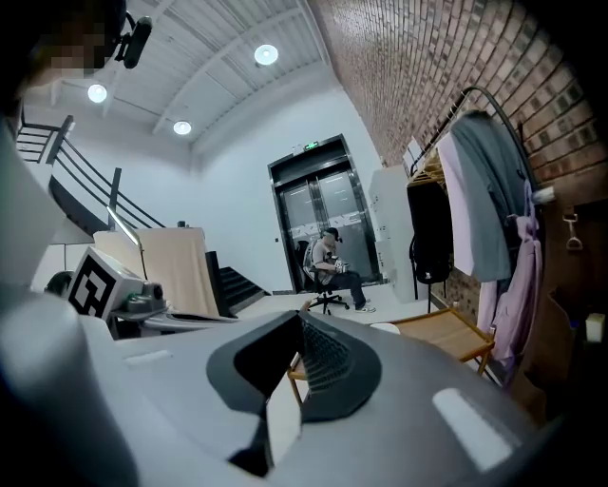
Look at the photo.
i need the depth for point column 310, row 174 3.12m
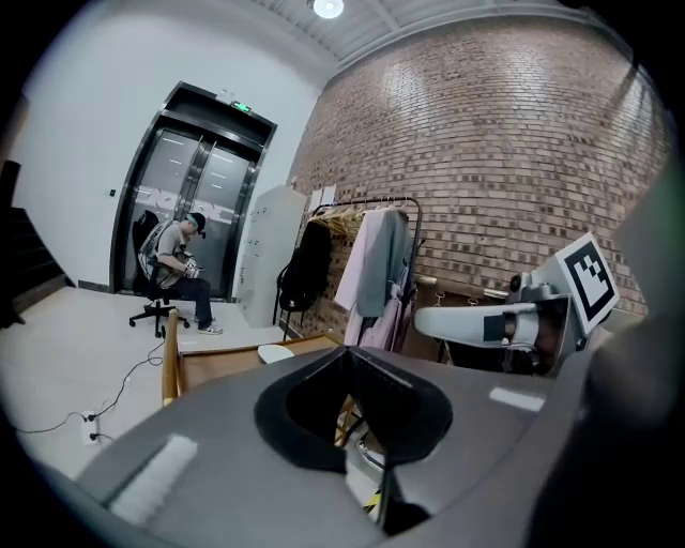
i need the depth for the slipper at column 275, row 352 0.53m
